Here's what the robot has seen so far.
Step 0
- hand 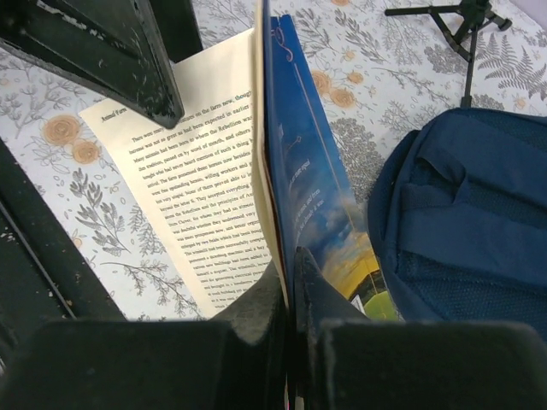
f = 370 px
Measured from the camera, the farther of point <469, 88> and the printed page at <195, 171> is point <469, 88>.
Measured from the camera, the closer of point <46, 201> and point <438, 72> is point <46, 201>.
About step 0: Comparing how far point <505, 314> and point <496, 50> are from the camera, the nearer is point <505, 314>.
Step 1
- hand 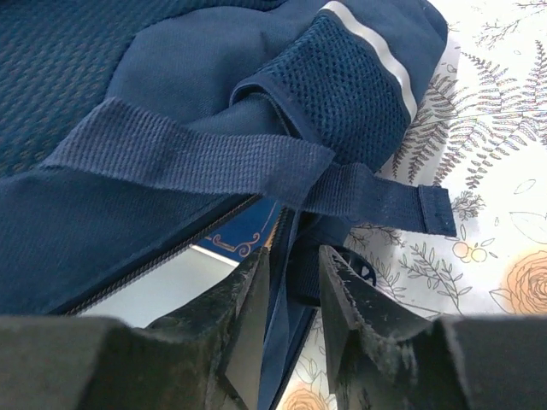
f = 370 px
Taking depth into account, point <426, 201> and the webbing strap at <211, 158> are 10 cm apart.
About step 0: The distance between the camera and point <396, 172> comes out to 37 cm.
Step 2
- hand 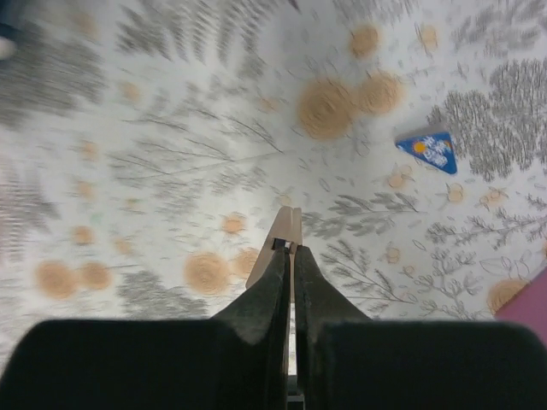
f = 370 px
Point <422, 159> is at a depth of 27 cm.
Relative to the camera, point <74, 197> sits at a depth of 33 cm.
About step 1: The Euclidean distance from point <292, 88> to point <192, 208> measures 7 cm.
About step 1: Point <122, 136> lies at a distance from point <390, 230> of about 18 cm.
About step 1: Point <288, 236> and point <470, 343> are 12 cm apart.
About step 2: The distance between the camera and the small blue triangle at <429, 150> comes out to 26 cm.
